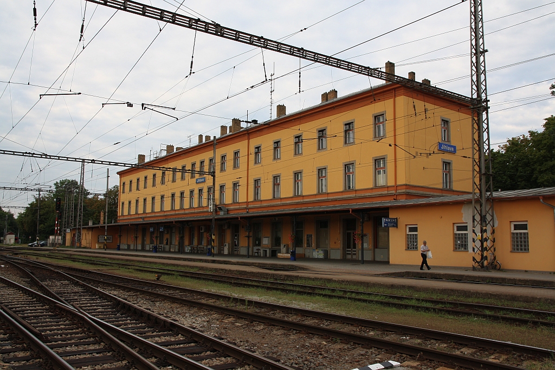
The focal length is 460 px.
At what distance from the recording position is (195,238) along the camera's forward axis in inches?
1758

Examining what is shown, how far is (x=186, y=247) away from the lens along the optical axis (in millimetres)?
45188

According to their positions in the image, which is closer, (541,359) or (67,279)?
(541,359)

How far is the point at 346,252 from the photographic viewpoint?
28859mm

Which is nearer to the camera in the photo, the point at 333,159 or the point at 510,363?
the point at 510,363

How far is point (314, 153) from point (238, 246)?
1197 cm

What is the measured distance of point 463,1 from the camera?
14359 millimetres

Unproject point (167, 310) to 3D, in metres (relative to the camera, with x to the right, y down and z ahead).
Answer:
(-2.63, 2.99, 10.84)

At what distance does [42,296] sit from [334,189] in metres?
20.3

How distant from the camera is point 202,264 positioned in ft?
86.3

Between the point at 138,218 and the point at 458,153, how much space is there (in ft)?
135

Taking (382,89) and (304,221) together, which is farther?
(304,221)

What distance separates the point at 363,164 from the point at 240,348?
21985 mm

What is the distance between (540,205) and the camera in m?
17.7

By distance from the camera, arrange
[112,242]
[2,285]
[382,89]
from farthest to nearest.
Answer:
[112,242], [382,89], [2,285]

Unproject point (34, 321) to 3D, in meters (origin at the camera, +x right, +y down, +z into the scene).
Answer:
(-4.99, 2.80, 9.34)

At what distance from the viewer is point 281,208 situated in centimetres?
3428

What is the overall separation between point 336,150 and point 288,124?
5625 millimetres

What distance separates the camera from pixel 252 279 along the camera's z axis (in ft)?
58.0

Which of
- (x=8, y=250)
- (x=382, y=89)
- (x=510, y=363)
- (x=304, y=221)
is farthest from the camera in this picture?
(x=8, y=250)

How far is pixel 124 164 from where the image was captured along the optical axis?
97.5ft

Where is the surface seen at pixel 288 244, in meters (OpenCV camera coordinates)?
(0.76, 4.27, 32.94)

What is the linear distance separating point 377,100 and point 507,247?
39.4 feet
